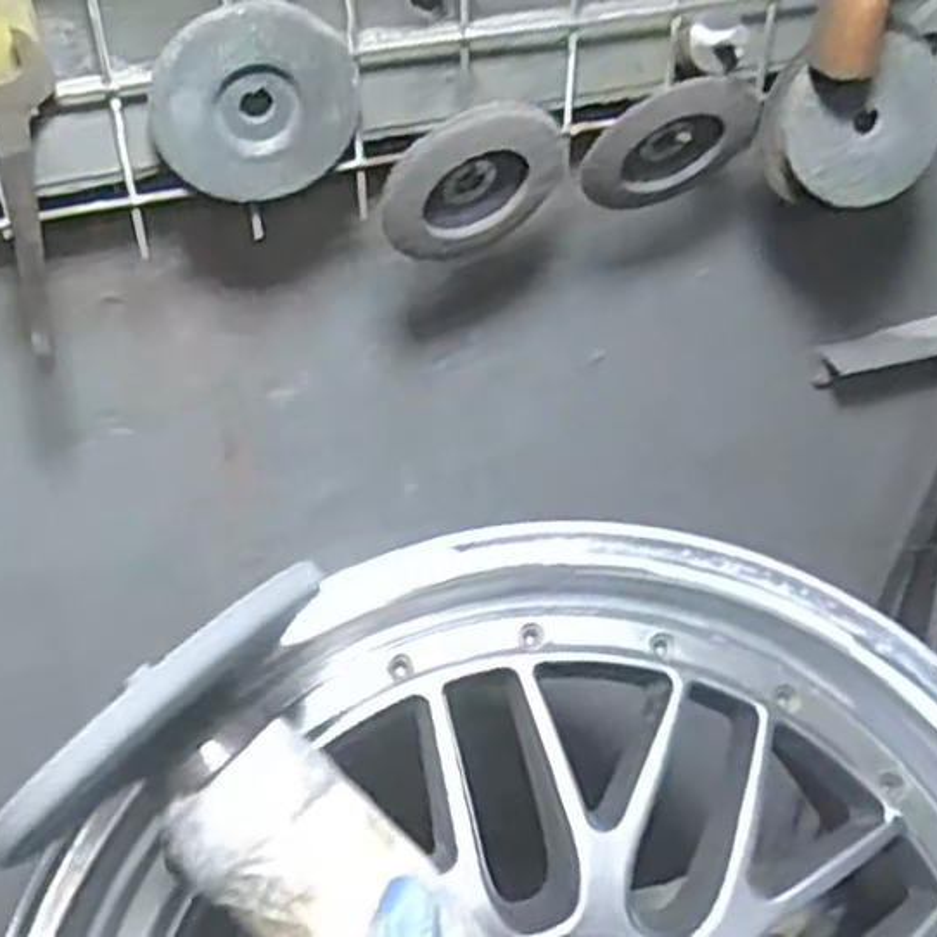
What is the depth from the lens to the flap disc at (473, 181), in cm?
57.5
